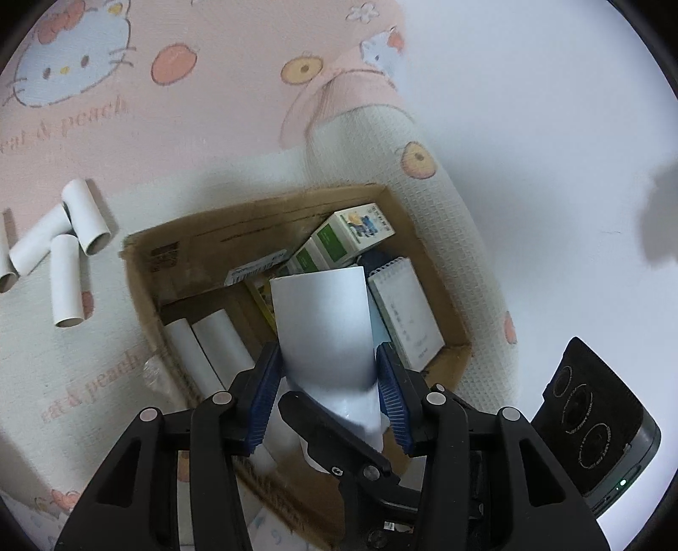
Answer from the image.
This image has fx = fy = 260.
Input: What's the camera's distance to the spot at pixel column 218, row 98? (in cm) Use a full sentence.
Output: From where the picture was taken, the spot at pixel column 218, row 98 is about 30.1cm away.
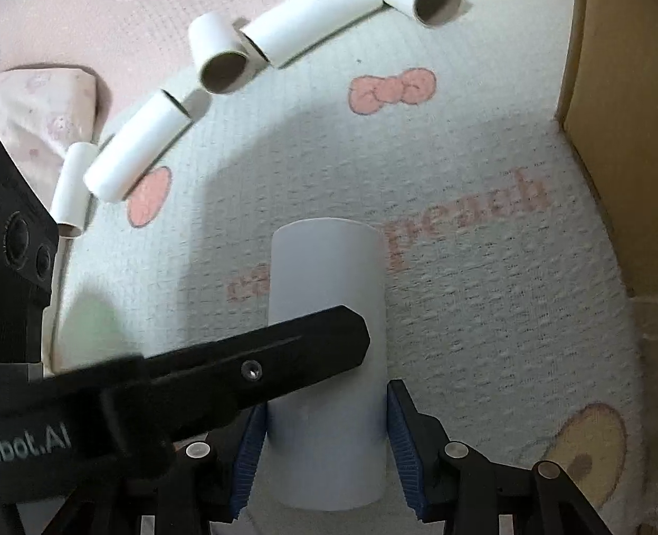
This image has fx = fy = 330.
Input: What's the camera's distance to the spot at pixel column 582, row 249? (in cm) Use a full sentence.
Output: From where the picture was taken, the spot at pixel column 582, row 249 is about 11.1cm away.
